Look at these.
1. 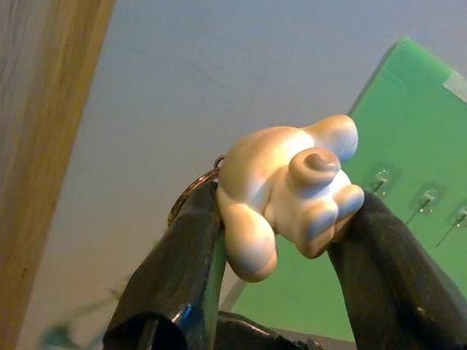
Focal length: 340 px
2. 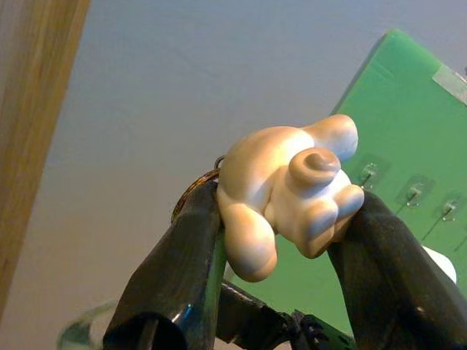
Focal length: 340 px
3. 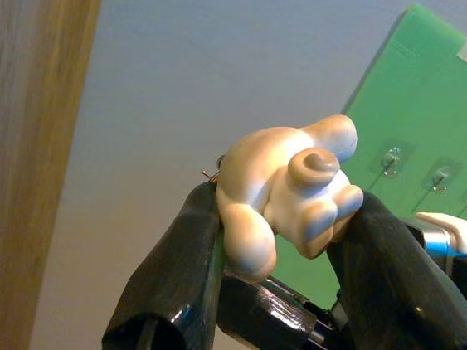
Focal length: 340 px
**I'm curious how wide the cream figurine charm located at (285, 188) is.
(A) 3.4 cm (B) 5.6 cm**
(A) 3.4 cm

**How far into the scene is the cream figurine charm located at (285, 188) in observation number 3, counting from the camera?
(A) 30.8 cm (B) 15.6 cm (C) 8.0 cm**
(C) 8.0 cm

